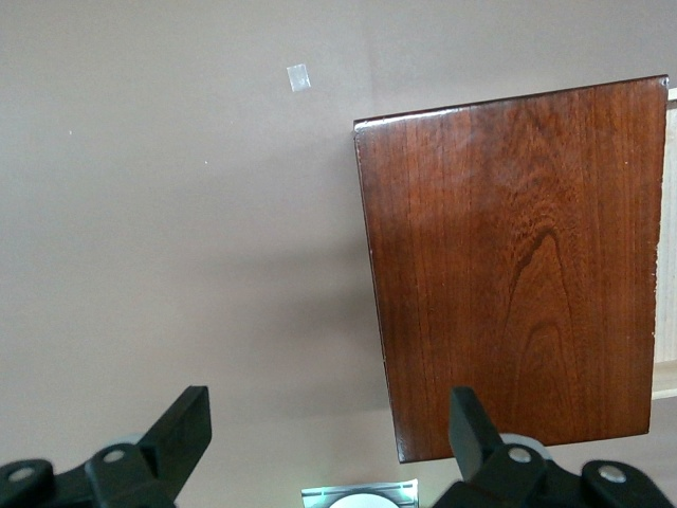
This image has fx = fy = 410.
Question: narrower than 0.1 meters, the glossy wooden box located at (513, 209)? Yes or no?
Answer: no

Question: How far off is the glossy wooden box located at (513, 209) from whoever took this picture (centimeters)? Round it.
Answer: 36 centimeters

